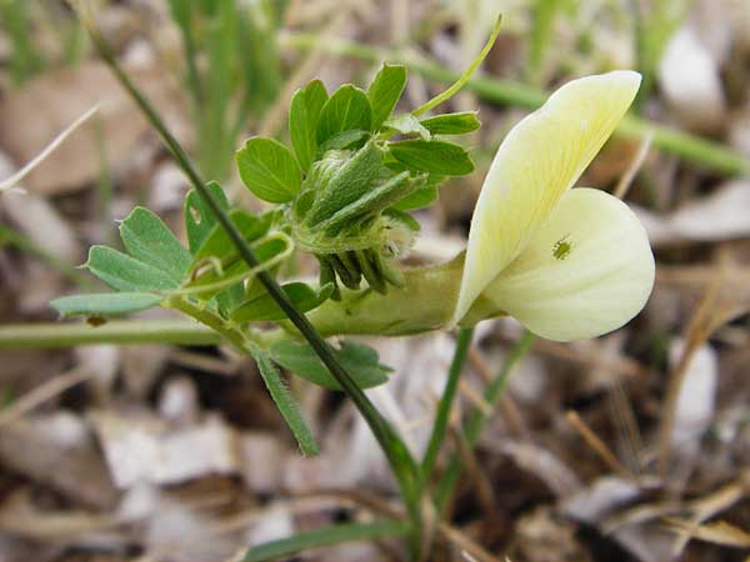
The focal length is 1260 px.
**Question:** How far off is the green leaflet near (320, 374) from whoever took this picture? Give it in centimeters.
**Answer:** 10.1 cm

**Question:** How far off is the pale yellow flower near (560, 224) from whoever took this picture? Give it in centimeters.
**Answer:** 9.8 cm

**Question:** How far off is the flower standard petal near (540, 172) from whoever took this picture? Give it in centimeters.
**Answer:** 9.0 cm

**Question:** How far off is the vetch plant near (368, 237) from whoever took this picture? Give it in centimeters.
**Answer:** 9.2 cm

**Question:** Estimate the actual length of the flower standard petal near (540, 172). Give it in centimeters.
**Answer:** 2.2 cm

**Question:** How wide should I open the fingers to get around the vetch plant near (368, 237)? Give it in centimeters.
**Answer:** 4.3 cm

